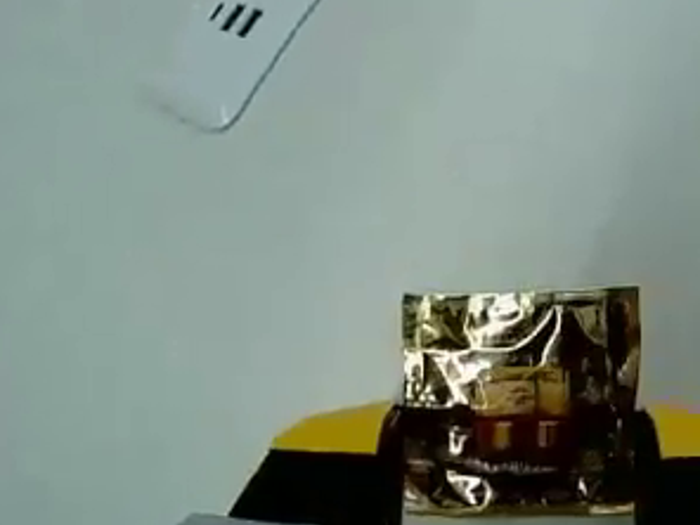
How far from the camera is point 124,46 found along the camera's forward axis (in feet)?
0.664

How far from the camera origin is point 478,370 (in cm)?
12.2

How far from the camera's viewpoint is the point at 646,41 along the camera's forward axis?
130mm

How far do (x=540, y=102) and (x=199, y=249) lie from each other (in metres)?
0.120

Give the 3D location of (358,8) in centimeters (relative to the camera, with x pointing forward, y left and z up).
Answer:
(16.5, 0.1, 9.0)

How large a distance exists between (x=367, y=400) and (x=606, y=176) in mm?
94

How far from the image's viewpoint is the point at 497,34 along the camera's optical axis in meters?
0.146

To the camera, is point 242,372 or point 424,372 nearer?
point 424,372

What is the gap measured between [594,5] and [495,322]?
112 mm

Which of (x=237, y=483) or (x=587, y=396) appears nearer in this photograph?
(x=587, y=396)

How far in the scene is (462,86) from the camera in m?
0.147

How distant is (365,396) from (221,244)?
0.067 meters

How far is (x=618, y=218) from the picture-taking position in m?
0.125

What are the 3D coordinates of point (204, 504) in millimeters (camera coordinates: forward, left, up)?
(151, 54, -81)

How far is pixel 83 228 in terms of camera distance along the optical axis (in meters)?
0.187

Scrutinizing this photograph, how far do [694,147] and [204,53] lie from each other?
181 mm

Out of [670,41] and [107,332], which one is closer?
[670,41]

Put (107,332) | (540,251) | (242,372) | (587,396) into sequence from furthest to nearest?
(107,332)
(242,372)
(540,251)
(587,396)

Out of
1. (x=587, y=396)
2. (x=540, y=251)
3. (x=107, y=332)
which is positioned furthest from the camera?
(x=107, y=332)

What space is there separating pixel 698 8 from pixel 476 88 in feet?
0.287

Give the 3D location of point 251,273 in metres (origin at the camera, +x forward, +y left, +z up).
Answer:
(0.157, 0.031, -0.004)

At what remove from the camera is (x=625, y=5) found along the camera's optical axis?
13.4cm

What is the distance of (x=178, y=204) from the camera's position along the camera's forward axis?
0.172m
